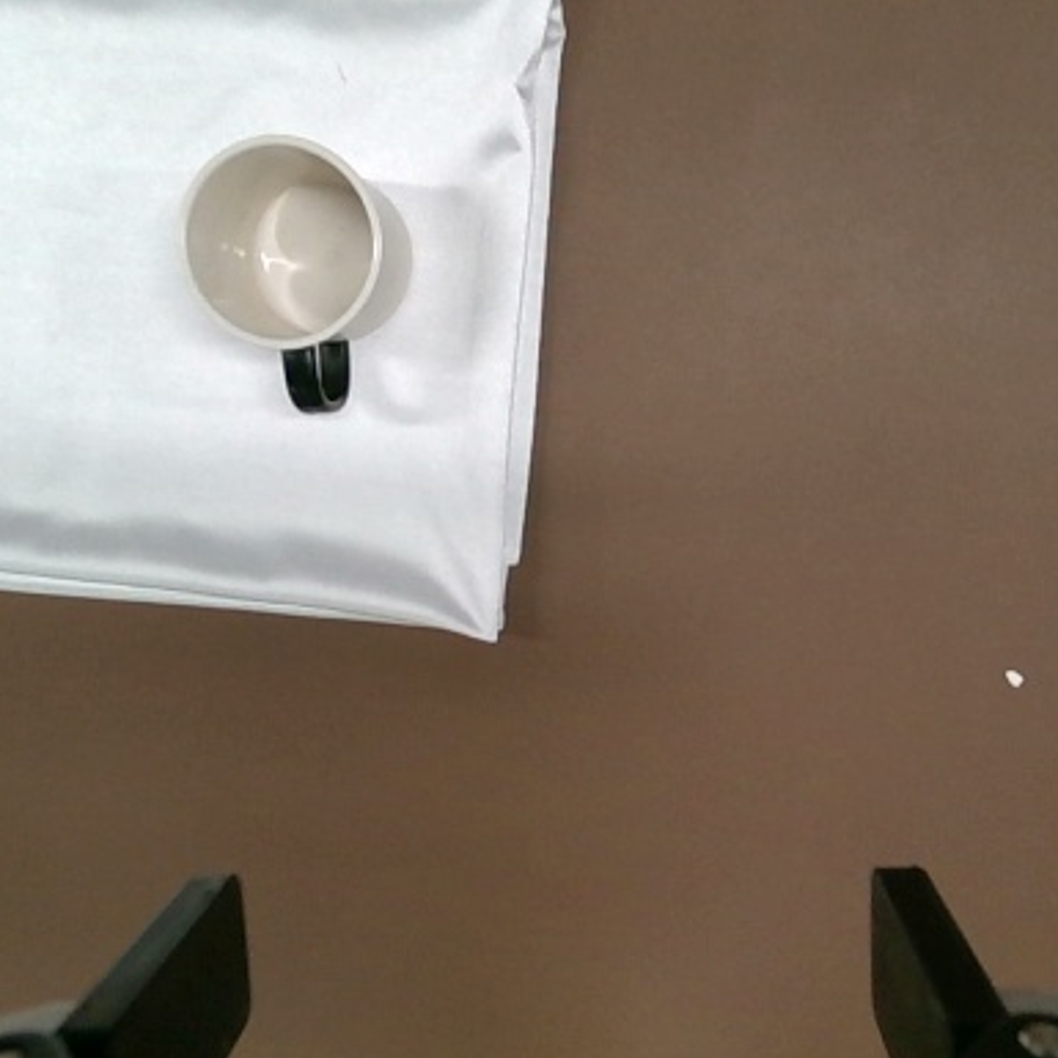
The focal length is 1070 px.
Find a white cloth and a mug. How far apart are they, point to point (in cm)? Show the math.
White cloth: pixel (1, 397), depth ≈ 57.1 cm
Mug: pixel (281, 218), depth ≈ 56.0 cm
Offset in the image plane ≈ 18.2 cm
Depth offset = 57.1 − 56.0 = 1.1 cm
Distance = √(offset in the image plane² + depth offset²) = √(18.2² + 1.1²) = 18.2 cm
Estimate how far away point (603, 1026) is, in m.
0.620
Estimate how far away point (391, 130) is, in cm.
55.2
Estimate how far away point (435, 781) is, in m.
0.603
